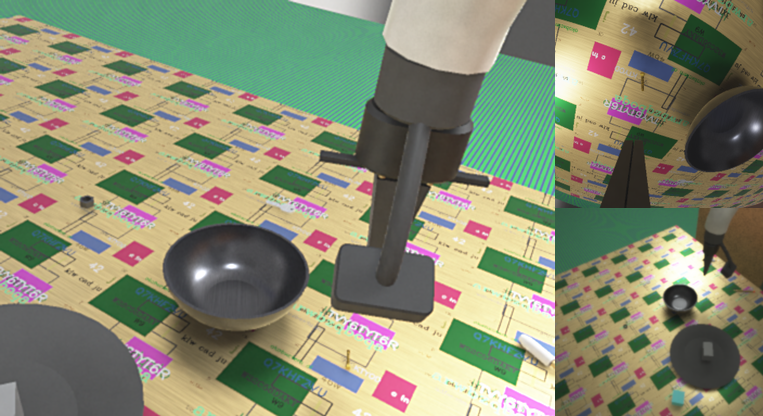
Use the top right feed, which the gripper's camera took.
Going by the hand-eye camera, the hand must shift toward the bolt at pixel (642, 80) up.
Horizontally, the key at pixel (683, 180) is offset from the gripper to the right.
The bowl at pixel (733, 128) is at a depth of 20.0 centimetres.
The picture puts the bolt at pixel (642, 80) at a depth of 16.1 centimetres.
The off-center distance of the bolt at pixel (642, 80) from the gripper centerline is 0.3 centimetres right.
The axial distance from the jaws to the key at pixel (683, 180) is 8.6 centimetres.
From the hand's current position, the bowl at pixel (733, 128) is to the right.
